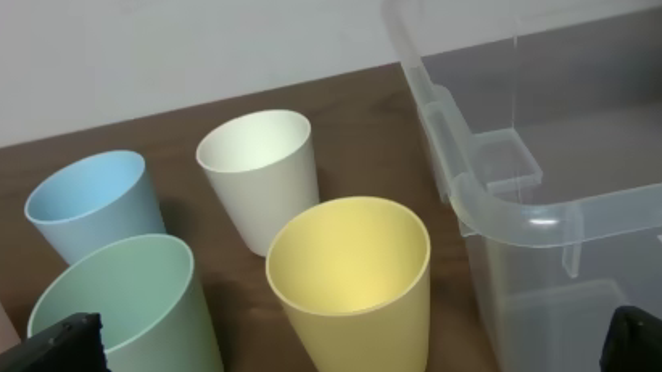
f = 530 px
1. Would the gripper still be short of the yellow cup at (348, 253) after advancing 0.085 m in the direction it points? Yes or no?
yes
